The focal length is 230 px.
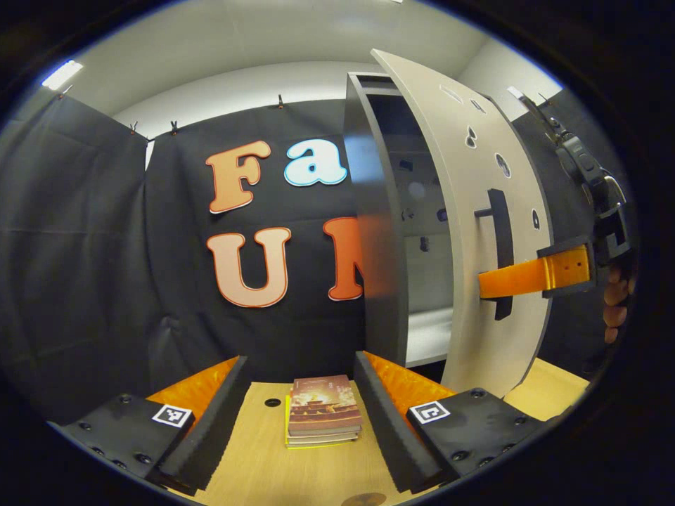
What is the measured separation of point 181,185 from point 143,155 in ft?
0.949

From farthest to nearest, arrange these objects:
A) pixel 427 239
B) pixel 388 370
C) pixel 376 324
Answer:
pixel 427 239
pixel 376 324
pixel 388 370

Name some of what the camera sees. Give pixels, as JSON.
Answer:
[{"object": "door handle", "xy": [501, 242]}, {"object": "bench", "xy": [258, 457]}]

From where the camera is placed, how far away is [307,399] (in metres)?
0.474

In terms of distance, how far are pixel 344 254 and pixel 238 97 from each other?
3.419ft

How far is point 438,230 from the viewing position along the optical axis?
2.052 feet

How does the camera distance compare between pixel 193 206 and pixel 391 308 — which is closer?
pixel 391 308

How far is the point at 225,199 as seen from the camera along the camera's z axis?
2.374 feet

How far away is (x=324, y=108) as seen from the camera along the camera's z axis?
790 millimetres

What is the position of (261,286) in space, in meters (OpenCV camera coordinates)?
(-0.260, 0.132, 0.731)

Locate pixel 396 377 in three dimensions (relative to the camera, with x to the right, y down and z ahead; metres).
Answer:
(0.039, 0.082, 0.111)

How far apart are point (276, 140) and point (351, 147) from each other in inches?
15.53

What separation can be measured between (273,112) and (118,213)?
31.33 inches

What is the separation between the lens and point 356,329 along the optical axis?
732 mm

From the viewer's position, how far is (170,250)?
27.07 inches

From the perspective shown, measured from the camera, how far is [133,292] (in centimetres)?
53.3

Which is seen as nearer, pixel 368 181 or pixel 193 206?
pixel 368 181

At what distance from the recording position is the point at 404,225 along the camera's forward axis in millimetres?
623
